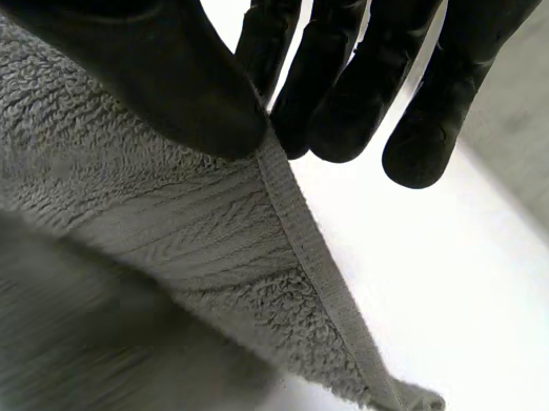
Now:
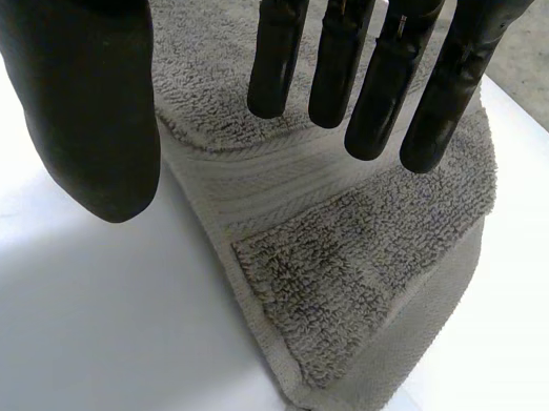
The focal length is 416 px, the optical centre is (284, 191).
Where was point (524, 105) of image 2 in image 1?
[488, 166]
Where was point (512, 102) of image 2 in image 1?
[476, 163]
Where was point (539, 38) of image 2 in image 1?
[502, 104]
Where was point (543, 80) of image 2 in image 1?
[506, 144]
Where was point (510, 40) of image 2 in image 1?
[477, 104]
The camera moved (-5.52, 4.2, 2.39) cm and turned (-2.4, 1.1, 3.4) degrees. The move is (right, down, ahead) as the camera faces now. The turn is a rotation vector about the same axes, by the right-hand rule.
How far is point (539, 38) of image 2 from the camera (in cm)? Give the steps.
Same point in image 1: (502, 104)
Lens distortion: small
With the camera's turn undone = (502, 104) rotated by (2.4, -1.1, -3.4) degrees = (488, 74)
Parallax in x = 488 - 539 = -51 px
Pixels from centre = 488 - 284 = 204 px
Depth = (focal length * move right - pixels from centre * move ahead) / parallax = (416 * (-5.52) - 204 * 2.39) / (-51) = (-2296.32 - 487.56) / (-51) = -2783.88 / (-51) = 54.6 cm
